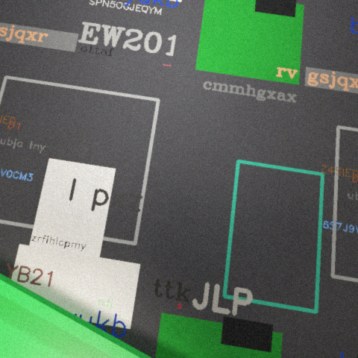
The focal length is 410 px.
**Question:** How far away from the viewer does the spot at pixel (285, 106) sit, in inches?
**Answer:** Approximately 11 inches.

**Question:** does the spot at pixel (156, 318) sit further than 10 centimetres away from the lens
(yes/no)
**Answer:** Yes.

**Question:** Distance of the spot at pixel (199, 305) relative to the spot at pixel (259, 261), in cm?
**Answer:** Approximately 4 centimetres.

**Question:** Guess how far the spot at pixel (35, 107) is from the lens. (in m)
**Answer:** Approximately 0.26 metres.

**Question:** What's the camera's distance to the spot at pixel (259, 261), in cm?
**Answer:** Approximately 25 centimetres.

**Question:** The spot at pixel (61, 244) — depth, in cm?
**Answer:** Approximately 24 centimetres.

